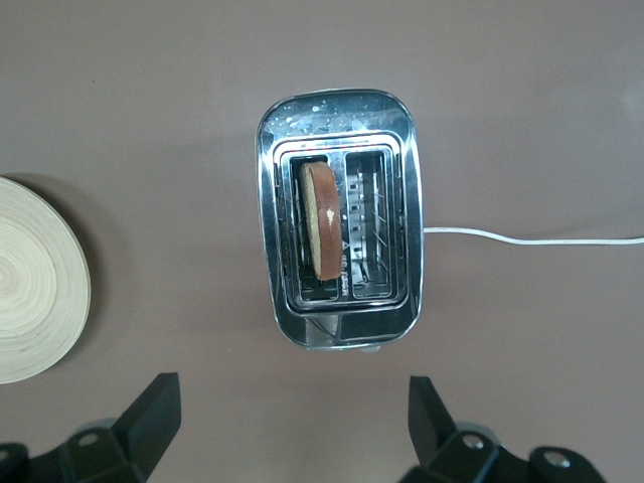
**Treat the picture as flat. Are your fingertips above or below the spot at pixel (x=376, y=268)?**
The fingertips appear below the spot at pixel (x=376, y=268) in the picture.

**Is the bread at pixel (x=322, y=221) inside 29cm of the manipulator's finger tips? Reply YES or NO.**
YES.

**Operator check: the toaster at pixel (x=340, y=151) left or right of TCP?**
Right, no doubt.

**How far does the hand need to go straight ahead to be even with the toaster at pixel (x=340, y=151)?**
Around 21.1cm to go.

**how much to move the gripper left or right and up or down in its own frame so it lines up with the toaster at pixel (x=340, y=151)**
Move 2.8cm right and 12.1cm up.

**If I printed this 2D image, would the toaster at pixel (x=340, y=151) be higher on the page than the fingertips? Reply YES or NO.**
YES.

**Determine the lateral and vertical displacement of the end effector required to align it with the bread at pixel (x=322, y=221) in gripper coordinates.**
You'd move 1.1cm right and 5.8cm up.

